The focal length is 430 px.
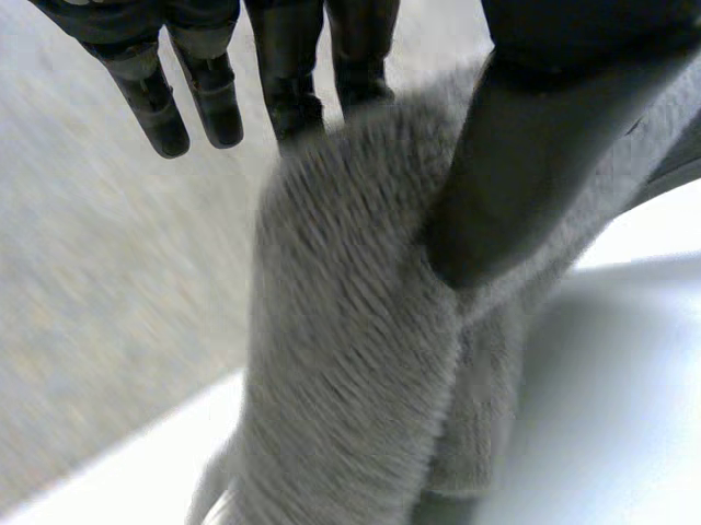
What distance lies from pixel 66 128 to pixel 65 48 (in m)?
0.106

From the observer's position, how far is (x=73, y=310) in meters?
0.547

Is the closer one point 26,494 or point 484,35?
point 26,494

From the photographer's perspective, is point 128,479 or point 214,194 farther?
point 214,194

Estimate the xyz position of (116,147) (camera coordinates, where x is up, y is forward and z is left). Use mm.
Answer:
(163, 582, 320)

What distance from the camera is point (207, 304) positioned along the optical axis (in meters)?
0.633

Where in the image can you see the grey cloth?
(351,362)

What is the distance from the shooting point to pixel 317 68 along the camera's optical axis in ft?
2.455

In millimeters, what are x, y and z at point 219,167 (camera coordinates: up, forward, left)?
(150, 653, 201)

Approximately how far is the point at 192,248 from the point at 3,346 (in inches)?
9.79

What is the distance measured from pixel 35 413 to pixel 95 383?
6.9cm

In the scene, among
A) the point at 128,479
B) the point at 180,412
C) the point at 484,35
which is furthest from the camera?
the point at 484,35

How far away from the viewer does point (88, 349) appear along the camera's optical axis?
552 mm

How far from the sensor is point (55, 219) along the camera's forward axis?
0.542m

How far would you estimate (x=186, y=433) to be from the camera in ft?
1.661

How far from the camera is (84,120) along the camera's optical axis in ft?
1.854

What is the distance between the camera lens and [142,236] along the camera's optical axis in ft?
1.947

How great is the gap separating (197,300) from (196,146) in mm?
229
